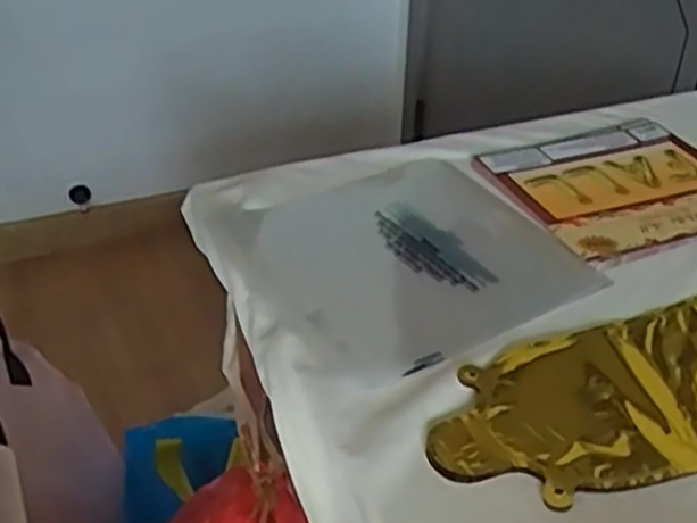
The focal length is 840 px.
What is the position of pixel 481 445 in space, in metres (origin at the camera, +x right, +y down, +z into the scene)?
(0.071, 0.098, 0.445)

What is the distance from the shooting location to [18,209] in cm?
202.1

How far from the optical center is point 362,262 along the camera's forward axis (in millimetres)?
592

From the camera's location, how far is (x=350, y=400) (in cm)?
47.7

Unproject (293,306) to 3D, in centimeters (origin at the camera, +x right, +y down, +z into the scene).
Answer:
(-3.5, 2.9, 54.1)

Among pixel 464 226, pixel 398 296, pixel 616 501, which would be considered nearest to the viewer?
pixel 616 501

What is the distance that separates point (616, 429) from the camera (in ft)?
1.49

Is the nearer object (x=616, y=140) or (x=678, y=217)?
(x=678, y=217)

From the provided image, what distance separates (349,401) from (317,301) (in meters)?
0.09

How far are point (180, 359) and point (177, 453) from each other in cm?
64.7

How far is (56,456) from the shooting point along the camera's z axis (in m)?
1.14

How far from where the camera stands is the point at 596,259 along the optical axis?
591mm

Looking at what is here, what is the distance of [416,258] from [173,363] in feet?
4.13

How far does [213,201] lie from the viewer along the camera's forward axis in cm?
66.1

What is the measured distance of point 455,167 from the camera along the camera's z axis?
0.69 metres

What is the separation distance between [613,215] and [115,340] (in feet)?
4.52

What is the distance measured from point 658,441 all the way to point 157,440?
31.73 inches

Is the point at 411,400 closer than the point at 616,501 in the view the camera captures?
No

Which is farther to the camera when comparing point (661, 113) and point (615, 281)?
point (661, 113)

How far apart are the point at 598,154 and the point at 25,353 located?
32.63 inches

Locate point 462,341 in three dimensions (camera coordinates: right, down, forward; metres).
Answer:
(0.071, 0.050, 0.520)

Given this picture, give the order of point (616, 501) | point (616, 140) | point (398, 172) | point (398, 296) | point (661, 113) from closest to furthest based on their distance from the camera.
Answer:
point (616, 501) → point (398, 296) → point (398, 172) → point (616, 140) → point (661, 113)

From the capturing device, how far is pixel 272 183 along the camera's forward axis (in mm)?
673
